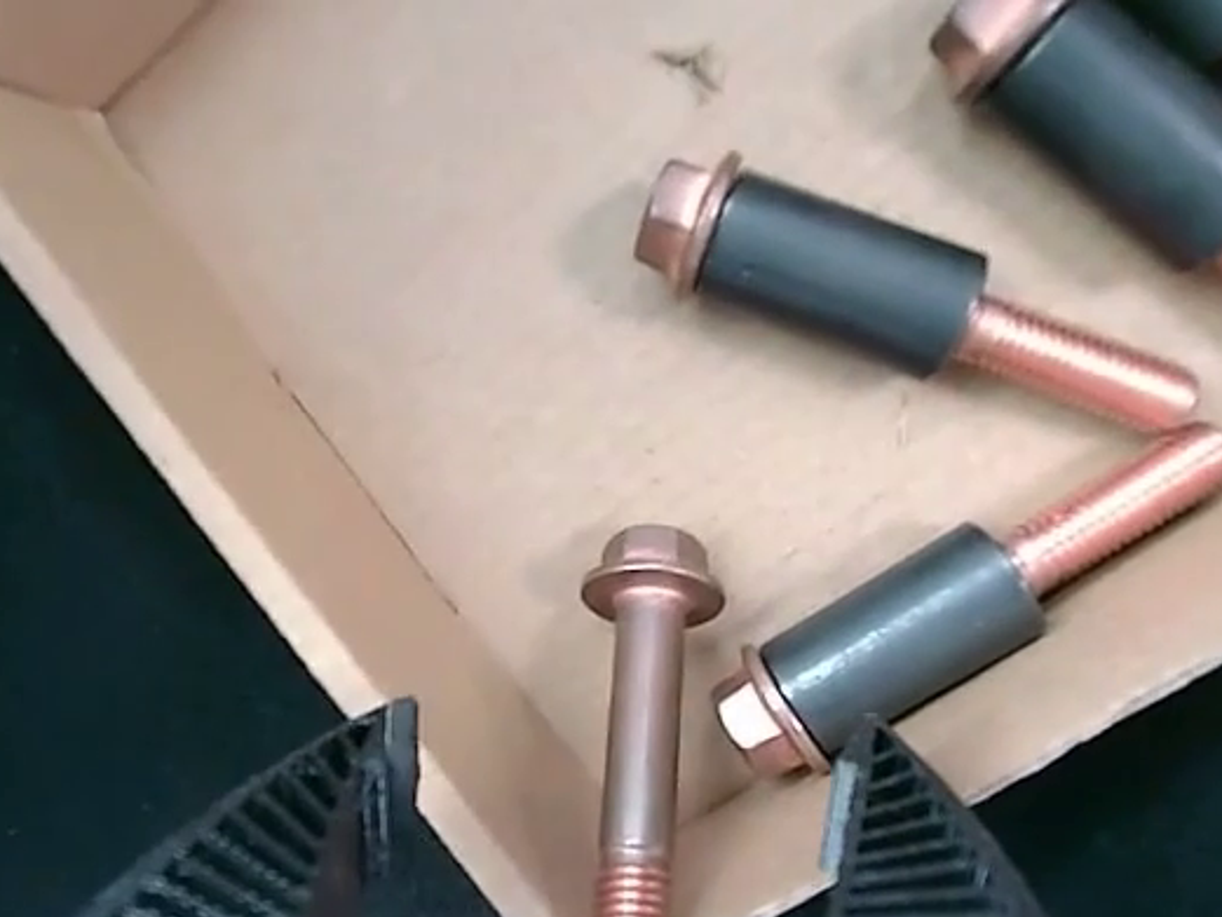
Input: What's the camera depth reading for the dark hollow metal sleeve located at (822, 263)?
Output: From the look of it, the dark hollow metal sleeve located at (822, 263) is 15 centimeters from the camera.
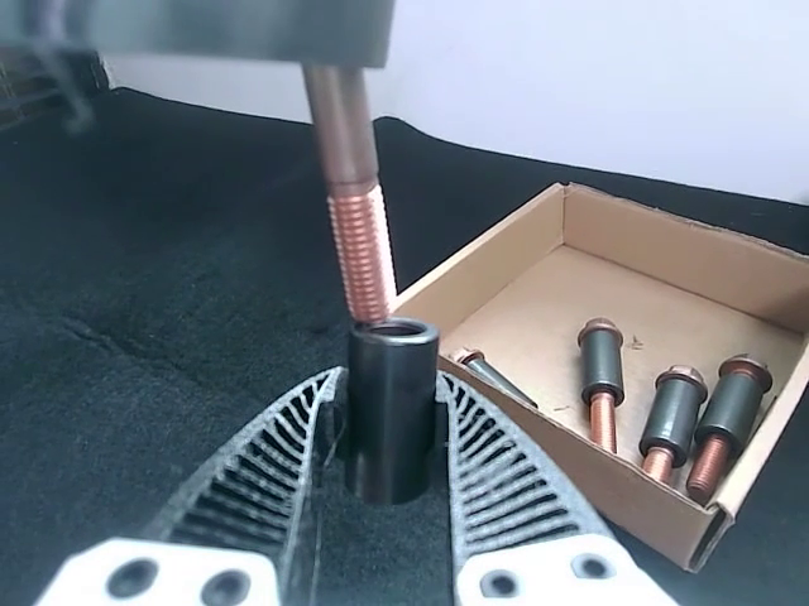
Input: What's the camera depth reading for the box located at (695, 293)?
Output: From the look of it, the box located at (695, 293) is 31 centimeters from the camera.
